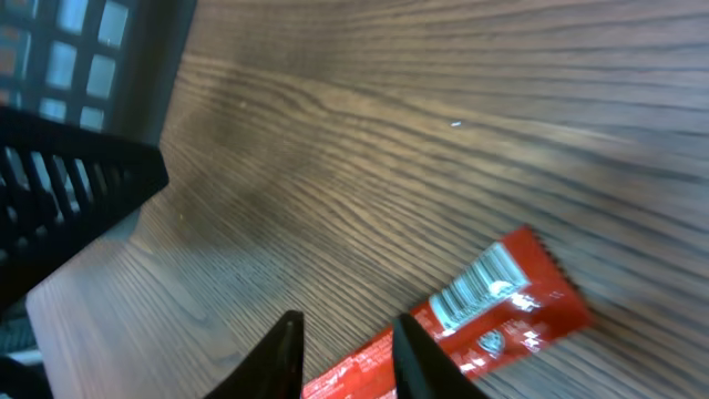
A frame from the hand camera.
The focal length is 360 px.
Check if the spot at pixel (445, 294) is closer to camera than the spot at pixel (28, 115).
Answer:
no
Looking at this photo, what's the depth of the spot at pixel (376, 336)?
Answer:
146 mm
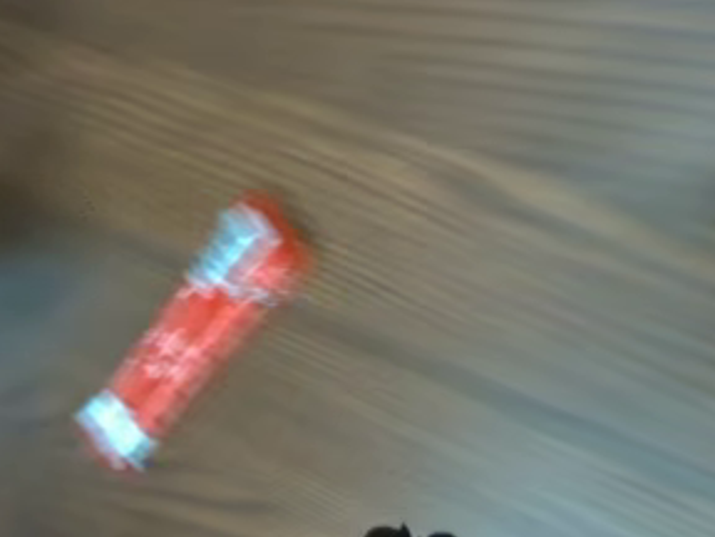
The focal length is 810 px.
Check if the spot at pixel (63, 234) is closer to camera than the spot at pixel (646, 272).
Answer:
no
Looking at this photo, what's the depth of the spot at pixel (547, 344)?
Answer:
258 mm
